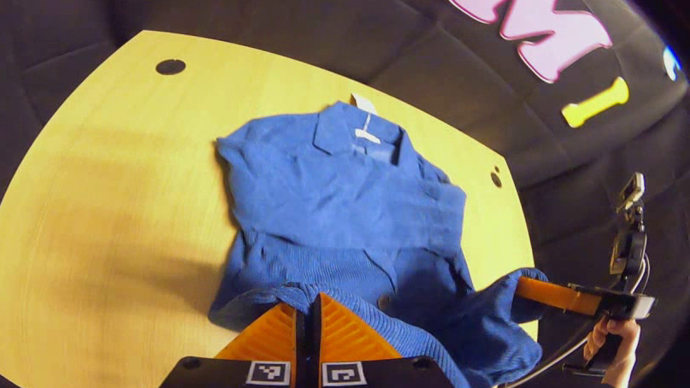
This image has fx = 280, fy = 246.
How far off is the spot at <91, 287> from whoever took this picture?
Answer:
176 mm
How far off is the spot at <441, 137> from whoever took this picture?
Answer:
655 mm
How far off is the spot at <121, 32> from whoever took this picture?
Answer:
362 mm
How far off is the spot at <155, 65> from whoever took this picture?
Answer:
367 mm
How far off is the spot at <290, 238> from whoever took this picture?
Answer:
300 mm
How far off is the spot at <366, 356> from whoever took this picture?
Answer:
85 mm
